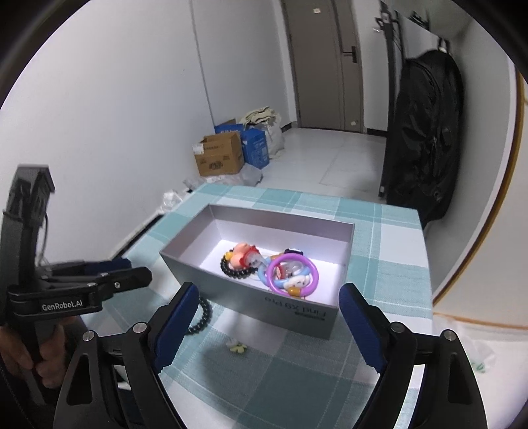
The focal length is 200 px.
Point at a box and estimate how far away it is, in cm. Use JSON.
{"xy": [218, 154], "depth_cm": 110.1}
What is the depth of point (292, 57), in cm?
176.5
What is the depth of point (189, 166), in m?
1.186
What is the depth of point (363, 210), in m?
0.300
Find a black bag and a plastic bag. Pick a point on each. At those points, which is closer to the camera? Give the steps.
Black bag: at (424, 137), depth ≈ 29.0 cm
Plastic bag: at (250, 175), depth ≈ 122.0 cm
Depths: 29.0 < 122.0
Closer: black bag
